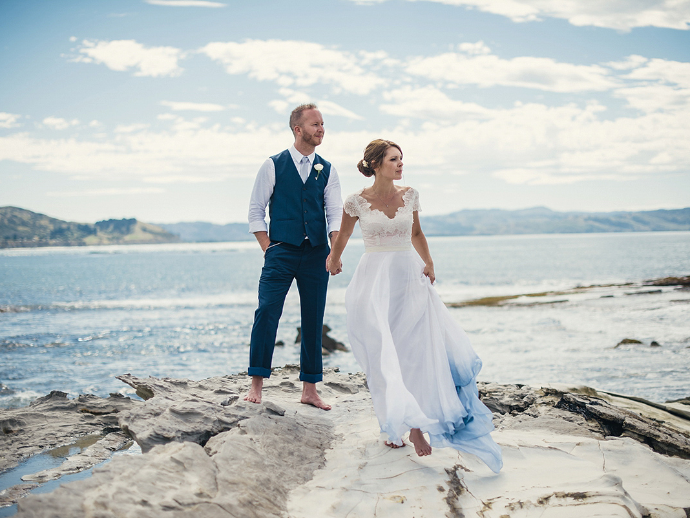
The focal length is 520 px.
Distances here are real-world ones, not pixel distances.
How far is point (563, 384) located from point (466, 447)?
3.76 m

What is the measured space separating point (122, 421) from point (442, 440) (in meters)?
2.40

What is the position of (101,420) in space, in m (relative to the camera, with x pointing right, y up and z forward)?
(-2.73, -1.80, 5.83)

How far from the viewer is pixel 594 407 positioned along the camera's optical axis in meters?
5.39

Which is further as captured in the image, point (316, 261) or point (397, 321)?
point (316, 261)

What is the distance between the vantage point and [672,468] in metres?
4.02

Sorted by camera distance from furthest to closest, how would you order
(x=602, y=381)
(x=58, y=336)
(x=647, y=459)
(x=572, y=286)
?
(x=572, y=286) → (x=58, y=336) → (x=602, y=381) → (x=647, y=459)

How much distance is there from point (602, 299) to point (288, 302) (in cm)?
1910

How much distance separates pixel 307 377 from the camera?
17.6 ft

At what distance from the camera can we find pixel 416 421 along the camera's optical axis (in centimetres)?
366

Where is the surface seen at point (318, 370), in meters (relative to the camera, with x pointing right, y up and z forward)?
(-0.28, -1.16, 5.37)

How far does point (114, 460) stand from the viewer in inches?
123

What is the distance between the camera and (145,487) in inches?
112

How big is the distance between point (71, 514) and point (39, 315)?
31486mm

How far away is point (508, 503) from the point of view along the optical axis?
3269 millimetres

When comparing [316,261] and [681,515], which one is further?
[316,261]

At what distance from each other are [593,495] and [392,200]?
8.65 feet

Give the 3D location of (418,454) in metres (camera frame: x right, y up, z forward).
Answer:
(0.55, -1.46, 3.84)

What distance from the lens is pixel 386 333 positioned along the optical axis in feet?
13.4

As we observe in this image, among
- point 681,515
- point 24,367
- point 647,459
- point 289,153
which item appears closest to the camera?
point 681,515

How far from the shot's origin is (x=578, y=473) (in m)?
3.68

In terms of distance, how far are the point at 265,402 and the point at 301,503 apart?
4.97 ft
